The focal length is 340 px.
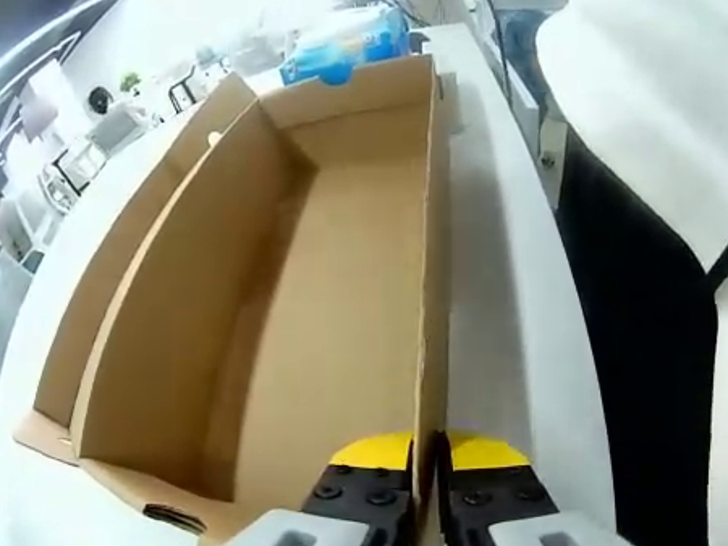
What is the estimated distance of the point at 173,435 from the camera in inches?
6.45

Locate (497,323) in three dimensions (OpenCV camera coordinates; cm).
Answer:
(7.3, 2.8, 17.7)

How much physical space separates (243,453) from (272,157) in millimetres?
238

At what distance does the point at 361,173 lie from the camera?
292 mm

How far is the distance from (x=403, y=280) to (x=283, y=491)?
14.6 cm

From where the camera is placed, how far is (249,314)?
237mm

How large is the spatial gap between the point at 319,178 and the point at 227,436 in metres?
0.23

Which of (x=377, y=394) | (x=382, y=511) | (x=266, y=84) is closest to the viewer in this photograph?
(x=382, y=511)

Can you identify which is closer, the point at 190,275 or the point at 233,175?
the point at 190,275

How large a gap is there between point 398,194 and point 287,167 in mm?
119

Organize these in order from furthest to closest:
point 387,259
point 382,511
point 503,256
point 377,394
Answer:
point 387,259 → point 503,256 → point 377,394 → point 382,511

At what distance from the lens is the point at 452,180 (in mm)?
257

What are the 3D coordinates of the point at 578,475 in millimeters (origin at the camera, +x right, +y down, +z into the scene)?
(95, 95, 115)

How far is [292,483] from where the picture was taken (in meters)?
0.16

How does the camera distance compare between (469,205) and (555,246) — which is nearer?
(555,246)

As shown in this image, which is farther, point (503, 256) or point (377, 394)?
point (503, 256)

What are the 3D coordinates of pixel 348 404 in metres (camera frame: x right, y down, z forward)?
(-0.010, 0.070, 0.176)

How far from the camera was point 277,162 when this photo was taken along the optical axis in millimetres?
298

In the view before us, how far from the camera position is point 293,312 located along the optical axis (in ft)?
0.74

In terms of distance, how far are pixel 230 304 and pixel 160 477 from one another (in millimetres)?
130

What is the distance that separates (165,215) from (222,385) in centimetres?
11.5

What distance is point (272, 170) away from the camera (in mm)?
291

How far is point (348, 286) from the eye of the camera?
0.22 meters
